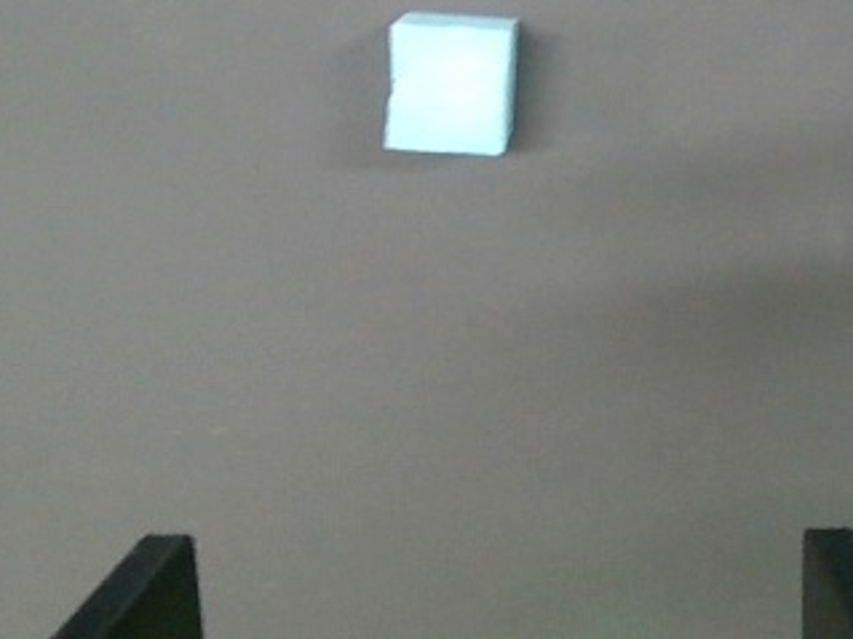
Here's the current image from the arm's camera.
Before I do anything, I need to know how wide the blue block is. Use cm. 6.4
